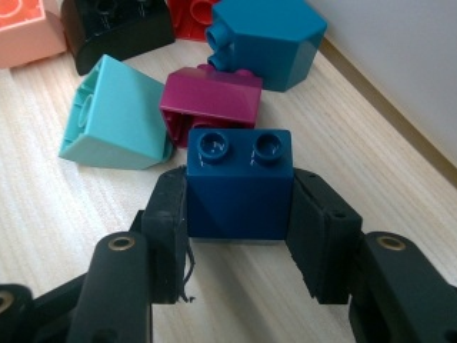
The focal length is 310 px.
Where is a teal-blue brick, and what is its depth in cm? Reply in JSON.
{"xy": [240, 170], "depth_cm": 8.1}
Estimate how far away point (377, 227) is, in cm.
11.5
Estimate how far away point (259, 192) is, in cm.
8.2
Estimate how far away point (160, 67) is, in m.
0.143
